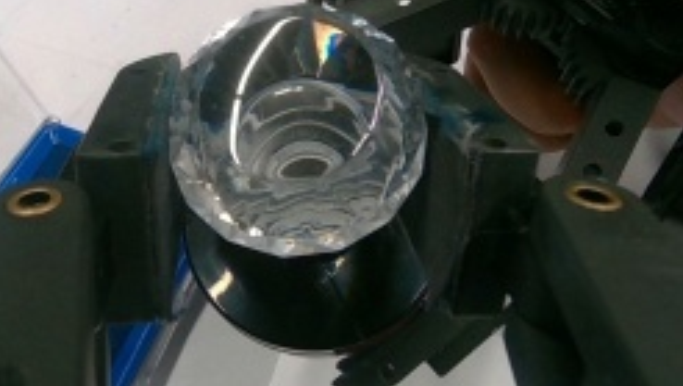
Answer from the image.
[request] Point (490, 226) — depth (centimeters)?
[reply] ~8.9 cm
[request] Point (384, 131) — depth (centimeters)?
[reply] ~9.9 cm
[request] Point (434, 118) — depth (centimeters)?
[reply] ~9.8 cm
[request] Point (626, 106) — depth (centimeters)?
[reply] ~13.7 cm
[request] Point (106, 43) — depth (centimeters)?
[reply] ~28.7 cm
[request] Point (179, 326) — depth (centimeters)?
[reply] ~21.3 cm
